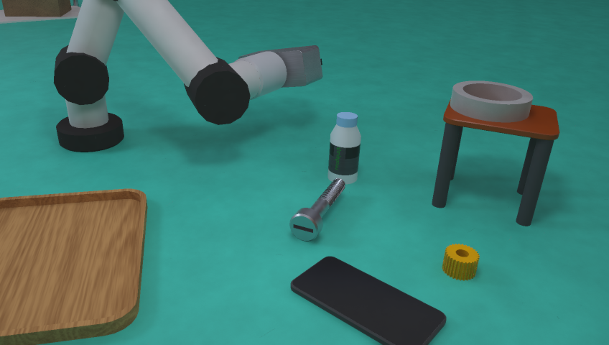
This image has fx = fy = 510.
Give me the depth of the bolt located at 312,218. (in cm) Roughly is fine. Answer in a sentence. In camera coordinates, the bolt located at 312,218 has a depth of 61 cm.
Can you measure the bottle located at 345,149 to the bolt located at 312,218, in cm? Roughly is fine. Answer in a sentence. The distance of the bottle located at 345,149 from the bolt located at 312,218 is about 16 cm.
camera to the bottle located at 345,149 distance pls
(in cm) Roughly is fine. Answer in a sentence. Relative to the camera, the bottle located at 345,149 sits at a depth of 74 cm.
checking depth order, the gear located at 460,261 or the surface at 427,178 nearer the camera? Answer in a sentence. Out of the gear located at 460,261 and the surface at 427,178, closest to the camera is the gear located at 460,261.
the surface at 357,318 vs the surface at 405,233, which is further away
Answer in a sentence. Looking at the surface at 357,318 and the surface at 405,233, the one further back is the surface at 405,233.
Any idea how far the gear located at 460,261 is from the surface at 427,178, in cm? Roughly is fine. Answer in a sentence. The vector from the gear located at 460,261 to the surface at 427,178 has a length of 25 cm.
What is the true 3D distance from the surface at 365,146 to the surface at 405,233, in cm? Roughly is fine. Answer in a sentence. Measured point to point, the surface at 365,146 and the surface at 405,233 are 28 cm apart.
